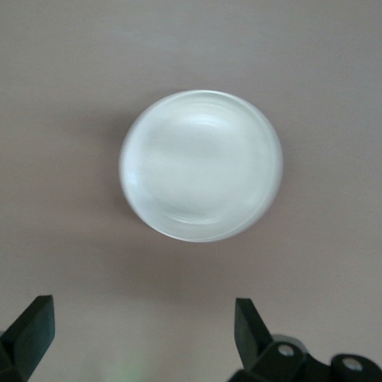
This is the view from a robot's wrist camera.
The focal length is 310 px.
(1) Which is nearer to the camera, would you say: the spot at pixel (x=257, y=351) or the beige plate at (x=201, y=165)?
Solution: The spot at pixel (x=257, y=351).
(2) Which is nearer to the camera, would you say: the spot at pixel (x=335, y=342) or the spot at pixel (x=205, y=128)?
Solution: The spot at pixel (x=205, y=128).
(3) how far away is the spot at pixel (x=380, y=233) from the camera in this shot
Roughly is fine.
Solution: ~46 centimetres.
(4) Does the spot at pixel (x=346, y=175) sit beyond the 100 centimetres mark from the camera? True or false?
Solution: False.
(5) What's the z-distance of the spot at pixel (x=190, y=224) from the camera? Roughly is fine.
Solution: ~43 centimetres.
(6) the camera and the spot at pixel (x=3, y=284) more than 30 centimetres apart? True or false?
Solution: True.
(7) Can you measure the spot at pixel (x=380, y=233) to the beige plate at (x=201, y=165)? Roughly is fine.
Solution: ~28 centimetres.
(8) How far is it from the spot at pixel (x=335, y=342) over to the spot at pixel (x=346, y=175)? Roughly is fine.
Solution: ~29 centimetres.
